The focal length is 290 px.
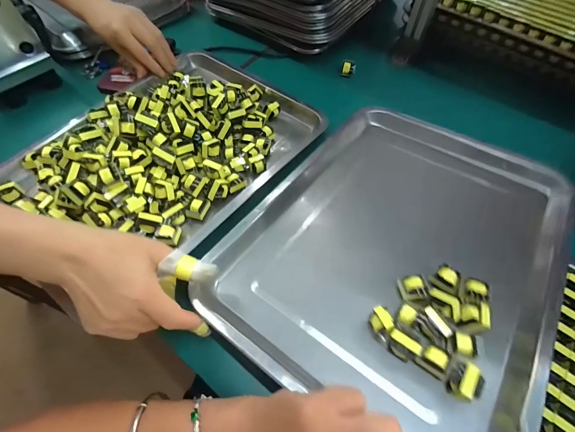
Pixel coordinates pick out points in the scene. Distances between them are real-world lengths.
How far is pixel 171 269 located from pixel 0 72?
45.2 cm

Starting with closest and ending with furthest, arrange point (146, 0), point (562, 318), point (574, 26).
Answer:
point (562, 318) < point (574, 26) < point (146, 0)

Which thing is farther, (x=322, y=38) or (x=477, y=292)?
(x=322, y=38)

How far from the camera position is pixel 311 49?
0.519 metres

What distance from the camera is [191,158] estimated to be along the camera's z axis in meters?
0.351

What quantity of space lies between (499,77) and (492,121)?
0.119 meters

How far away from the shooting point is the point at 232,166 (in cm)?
37.0

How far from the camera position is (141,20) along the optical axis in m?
0.426

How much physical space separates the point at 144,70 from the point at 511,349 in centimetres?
58.5

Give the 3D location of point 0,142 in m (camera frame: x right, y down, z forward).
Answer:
(-0.470, -0.121, 0.475)

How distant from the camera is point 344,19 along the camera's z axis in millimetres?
484

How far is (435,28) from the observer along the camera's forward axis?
55.9 centimetres

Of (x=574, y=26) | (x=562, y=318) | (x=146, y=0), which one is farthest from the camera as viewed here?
(x=146, y=0)

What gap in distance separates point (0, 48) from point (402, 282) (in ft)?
2.012

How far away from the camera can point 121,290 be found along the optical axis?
0.711 ft

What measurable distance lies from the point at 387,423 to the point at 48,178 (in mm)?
411

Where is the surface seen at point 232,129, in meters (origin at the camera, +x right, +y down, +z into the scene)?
(-0.079, -0.124, 0.412)

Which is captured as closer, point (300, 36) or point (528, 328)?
point (528, 328)

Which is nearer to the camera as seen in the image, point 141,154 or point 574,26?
point 141,154

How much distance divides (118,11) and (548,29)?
0.657 meters

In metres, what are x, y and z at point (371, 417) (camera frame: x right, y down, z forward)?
(0.051, 0.121, 0.175)

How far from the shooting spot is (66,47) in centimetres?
51.5

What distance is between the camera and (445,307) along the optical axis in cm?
25.3
